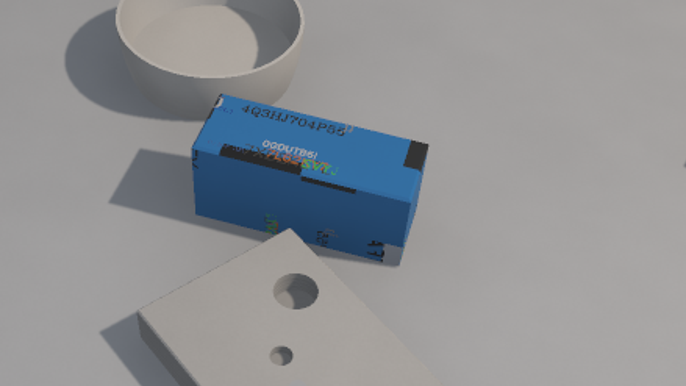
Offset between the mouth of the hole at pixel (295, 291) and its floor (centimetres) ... 0.8
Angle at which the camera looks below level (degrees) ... 47
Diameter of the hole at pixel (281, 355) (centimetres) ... 0.6
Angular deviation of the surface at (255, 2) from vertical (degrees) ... 10
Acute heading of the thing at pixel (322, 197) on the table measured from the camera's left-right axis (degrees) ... 15
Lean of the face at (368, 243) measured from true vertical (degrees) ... 0
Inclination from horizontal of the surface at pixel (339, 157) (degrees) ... 0
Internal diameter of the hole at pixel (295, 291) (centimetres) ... 1.3
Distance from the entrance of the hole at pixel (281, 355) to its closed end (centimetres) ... 0.3
